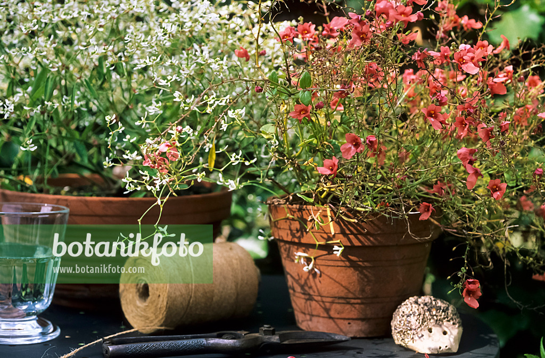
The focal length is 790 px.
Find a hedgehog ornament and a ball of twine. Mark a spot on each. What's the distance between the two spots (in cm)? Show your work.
Hedgehog ornament: pixel (427, 325), depth ~ 65.6 cm
Ball of twine: pixel (192, 293), depth ~ 70.1 cm
Gap in the image plane ~ 20.0 cm
Depth gap = 70.1 - 65.6 = 4.5 cm
Distance = sqrt(gap in the image plane**2 + depth gap**2) = sqrt(20.0**2 + 4.5**2) = 20.5 cm
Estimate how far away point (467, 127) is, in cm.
63.0
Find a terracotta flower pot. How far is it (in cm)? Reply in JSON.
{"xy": [352, 273], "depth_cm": 68.1}
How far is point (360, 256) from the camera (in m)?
0.677
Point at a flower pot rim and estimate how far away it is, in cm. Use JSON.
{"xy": [311, 205], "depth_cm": 67.9}
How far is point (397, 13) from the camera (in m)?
0.592
